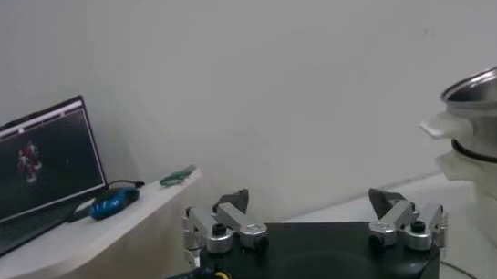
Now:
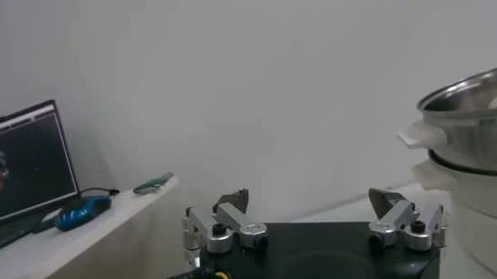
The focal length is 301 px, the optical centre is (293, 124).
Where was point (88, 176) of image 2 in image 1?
[114, 169]
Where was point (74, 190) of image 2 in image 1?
[102, 182]
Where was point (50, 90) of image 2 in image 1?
[78, 87]
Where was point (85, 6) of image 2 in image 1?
[109, 5]
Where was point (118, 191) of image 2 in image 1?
[143, 184]
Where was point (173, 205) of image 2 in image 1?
[196, 197]
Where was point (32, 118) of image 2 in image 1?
[62, 114]
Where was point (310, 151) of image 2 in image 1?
[329, 144]
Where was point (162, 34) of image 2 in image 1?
[183, 30]
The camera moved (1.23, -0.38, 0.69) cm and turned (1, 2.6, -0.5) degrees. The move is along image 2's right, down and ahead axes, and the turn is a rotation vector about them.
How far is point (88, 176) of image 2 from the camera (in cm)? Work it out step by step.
Same point in image 1: (114, 169)
Lens distortion: small
With the camera's turn undone = (114, 169) rotated by (-1, -2.6, 0.5) degrees = (94, 174)
Shift in x = 94 - 88 = 6 px, too small to triangulate
Depth ≈ 78.2 cm
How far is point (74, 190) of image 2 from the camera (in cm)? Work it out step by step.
Same point in image 1: (102, 182)
Lens distortion: small
With the camera's turn undone = (102, 182) rotated by (-1, -2.6, 0.5) degrees = (81, 188)
Shift in x = 81 - 74 = 7 px, too small to triangulate
Depth ≈ 67.1 cm
